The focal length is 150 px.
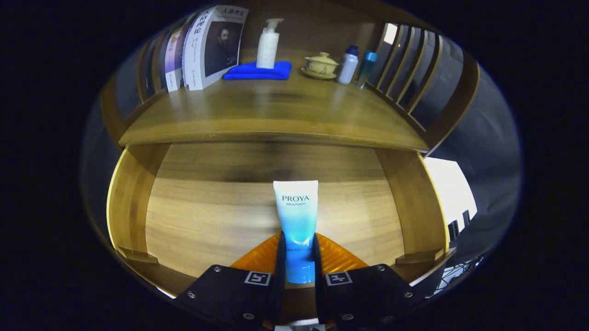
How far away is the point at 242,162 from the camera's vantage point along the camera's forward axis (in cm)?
26.1

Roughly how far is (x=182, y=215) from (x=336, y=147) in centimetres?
33.9

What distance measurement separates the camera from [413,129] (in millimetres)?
226

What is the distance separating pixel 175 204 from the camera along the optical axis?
19.0 cm

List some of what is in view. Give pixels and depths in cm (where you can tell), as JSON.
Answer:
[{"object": "pump bottle", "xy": [268, 45]}, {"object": "lidded teacup", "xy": [321, 64], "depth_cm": 24.0}, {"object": "folded blue cloth", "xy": [258, 71], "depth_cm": 23.1}]

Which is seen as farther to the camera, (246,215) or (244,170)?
(244,170)

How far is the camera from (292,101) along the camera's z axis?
192mm

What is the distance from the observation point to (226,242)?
18.1 cm

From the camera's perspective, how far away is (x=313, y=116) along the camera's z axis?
0.569 feet

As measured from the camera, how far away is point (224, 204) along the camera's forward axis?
0.701 ft

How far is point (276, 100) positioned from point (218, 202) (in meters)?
0.20

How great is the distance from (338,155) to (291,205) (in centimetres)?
22.1

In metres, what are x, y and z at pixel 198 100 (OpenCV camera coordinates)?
(-0.154, -0.126, 0.170)

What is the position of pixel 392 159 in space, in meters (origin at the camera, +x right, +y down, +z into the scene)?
(0.201, -0.029, 0.275)

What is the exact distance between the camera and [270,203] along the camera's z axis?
0.756 ft

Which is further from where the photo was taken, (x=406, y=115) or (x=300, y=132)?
(x=406, y=115)

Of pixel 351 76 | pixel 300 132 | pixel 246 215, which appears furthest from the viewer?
pixel 351 76

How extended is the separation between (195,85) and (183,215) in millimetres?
265
